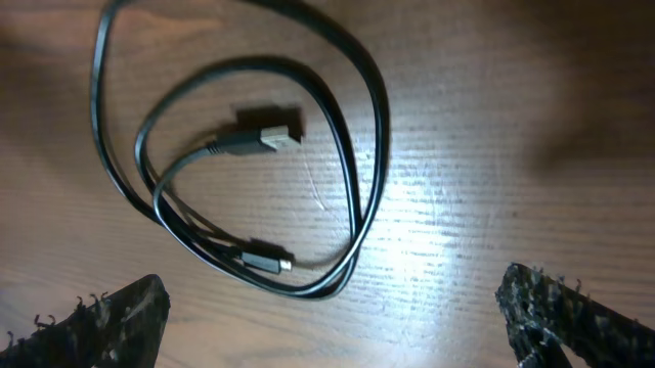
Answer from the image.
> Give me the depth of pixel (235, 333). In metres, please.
Roughly 0.230 m.
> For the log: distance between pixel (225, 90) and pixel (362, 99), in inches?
Roughly 2.4 in.
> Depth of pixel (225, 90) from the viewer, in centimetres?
I'd say 14.1 cm.
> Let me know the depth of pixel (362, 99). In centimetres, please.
It's roughly 12.3 cm from the lens.
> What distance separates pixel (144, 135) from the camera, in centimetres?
Pixel (144, 135) sits about 16.9 cm away.
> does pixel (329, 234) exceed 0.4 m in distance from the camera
no
